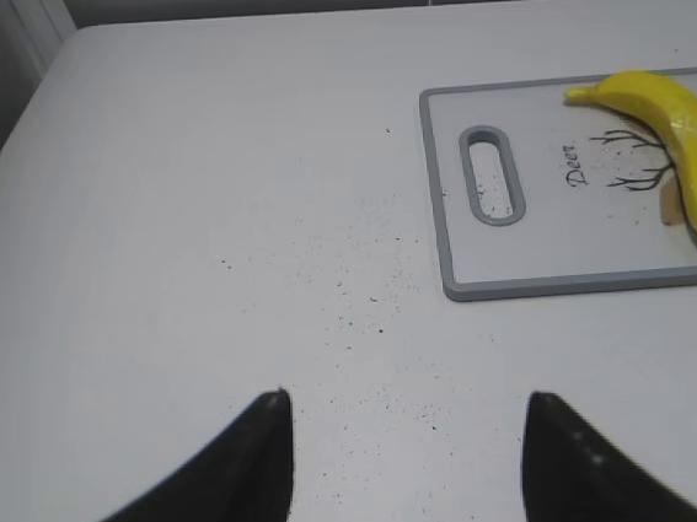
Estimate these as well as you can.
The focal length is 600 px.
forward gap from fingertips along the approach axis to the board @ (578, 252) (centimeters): 29.6
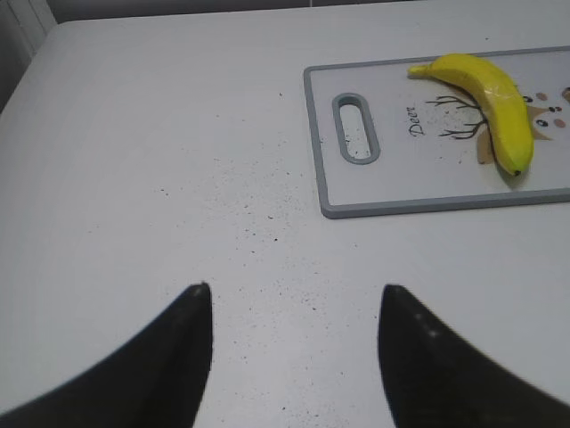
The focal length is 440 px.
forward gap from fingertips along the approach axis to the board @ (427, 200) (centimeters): 28.2
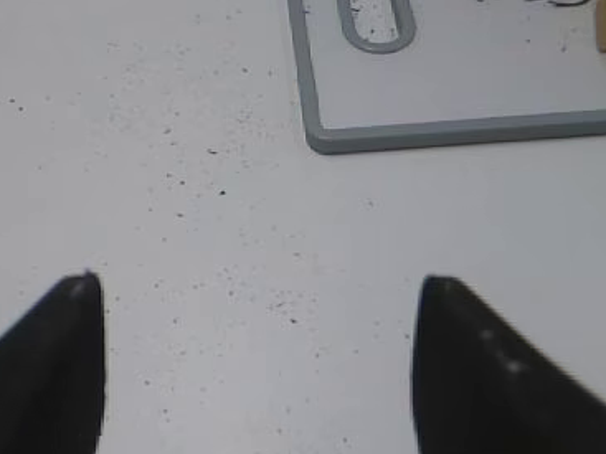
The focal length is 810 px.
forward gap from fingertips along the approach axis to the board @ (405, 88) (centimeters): 30.2
